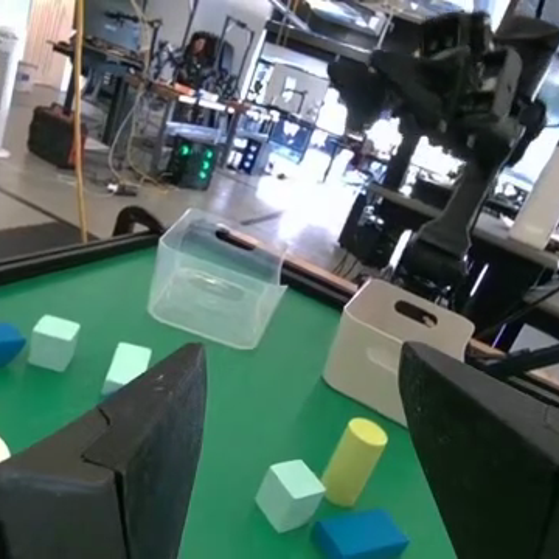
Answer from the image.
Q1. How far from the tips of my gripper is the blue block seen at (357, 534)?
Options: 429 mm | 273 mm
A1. 273 mm

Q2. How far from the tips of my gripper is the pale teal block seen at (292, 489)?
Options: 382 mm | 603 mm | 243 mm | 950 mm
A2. 243 mm

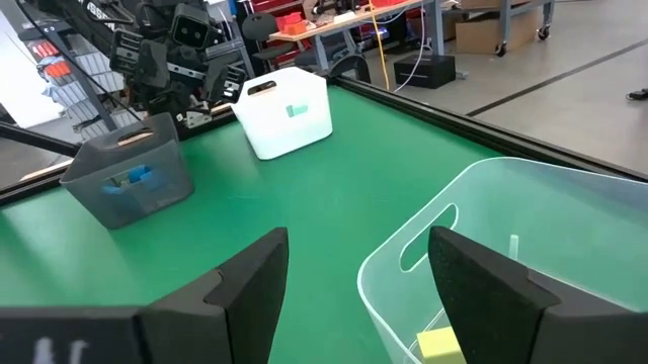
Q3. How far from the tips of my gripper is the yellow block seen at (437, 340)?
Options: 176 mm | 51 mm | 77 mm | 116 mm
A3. 116 mm

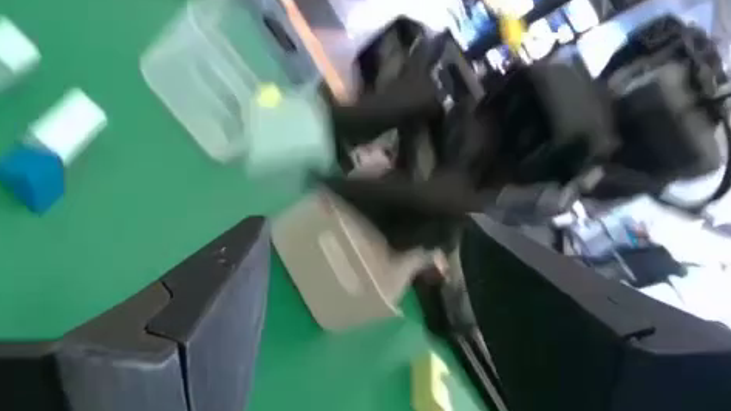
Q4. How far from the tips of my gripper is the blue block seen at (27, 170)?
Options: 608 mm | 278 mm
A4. 278 mm

